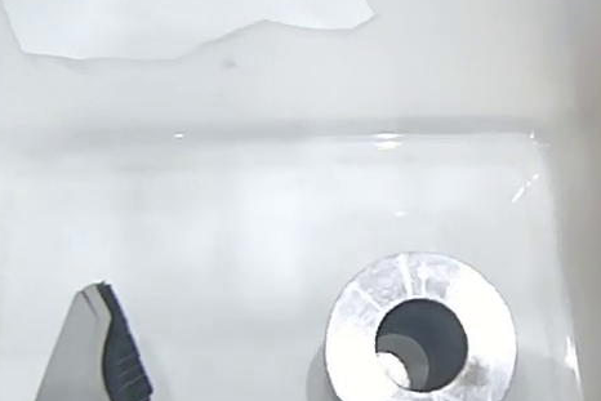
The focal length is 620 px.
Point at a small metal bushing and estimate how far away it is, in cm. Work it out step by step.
Location: (422, 337)
Edge pixels: (324, 348), (515, 348)
Size in pixels = 515 - 324 = 191 px
True size ~ 3.8 cm
Depth = focal length * true size / size in pixels = 620 * 3.8 / 191 = 12.3 cm
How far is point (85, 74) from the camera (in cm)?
15.3
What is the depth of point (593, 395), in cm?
17.0
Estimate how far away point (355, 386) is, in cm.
12.0
